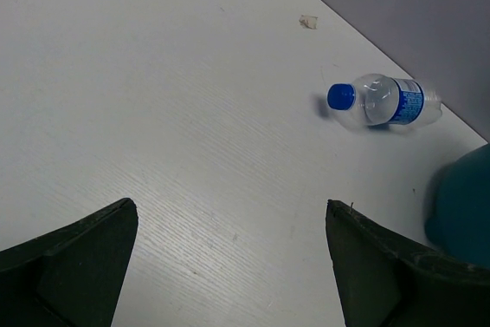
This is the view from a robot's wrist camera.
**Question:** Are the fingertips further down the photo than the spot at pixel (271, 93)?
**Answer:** Yes.

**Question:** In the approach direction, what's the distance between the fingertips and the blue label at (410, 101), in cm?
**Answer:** 23.8 centimetres more.

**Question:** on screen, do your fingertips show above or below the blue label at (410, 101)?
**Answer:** The fingertips appear below the blue label at (410, 101) in the photo.

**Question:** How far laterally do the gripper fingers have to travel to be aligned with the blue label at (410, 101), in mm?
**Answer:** 205 millimetres right, roughly.

